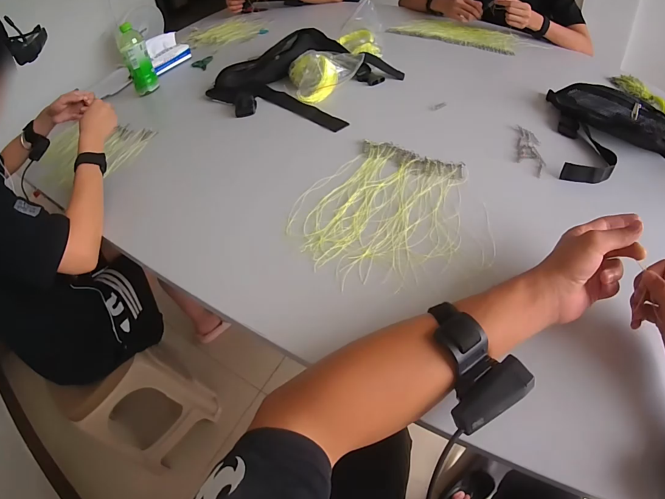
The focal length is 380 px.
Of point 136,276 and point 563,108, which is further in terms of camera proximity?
point 136,276

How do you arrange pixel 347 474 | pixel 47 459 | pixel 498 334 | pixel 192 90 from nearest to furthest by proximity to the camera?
pixel 498 334 < pixel 347 474 < pixel 192 90 < pixel 47 459

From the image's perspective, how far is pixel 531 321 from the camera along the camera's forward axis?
0.288 m

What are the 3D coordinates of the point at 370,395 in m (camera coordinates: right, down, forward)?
(0.027, 0.103, 0.250)

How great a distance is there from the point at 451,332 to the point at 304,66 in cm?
59.0

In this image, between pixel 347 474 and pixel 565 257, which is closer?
pixel 565 257

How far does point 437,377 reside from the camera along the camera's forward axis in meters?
0.265

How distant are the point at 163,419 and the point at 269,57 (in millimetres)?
1048

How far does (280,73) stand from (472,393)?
693 millimetres

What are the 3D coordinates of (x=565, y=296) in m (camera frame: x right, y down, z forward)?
(0.210, 0.037, 0.289)

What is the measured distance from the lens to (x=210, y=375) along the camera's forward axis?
1.121 metres

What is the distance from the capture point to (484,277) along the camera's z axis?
0.382m

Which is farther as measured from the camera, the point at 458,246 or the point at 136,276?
the point at 136,276

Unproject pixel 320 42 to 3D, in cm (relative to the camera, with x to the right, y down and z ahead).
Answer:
(-3.3, -44.8, 71.6)

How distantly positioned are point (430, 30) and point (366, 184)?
2.224ft

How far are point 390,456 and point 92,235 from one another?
0.524 metres

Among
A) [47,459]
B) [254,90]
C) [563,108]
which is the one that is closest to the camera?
[563,108]

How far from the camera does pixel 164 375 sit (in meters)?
0.903

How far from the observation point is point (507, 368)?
259mm

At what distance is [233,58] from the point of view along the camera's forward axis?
2.863ft

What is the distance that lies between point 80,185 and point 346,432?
1.742ft

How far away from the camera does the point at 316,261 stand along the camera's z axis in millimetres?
417

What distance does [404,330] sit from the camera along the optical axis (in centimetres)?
28.2
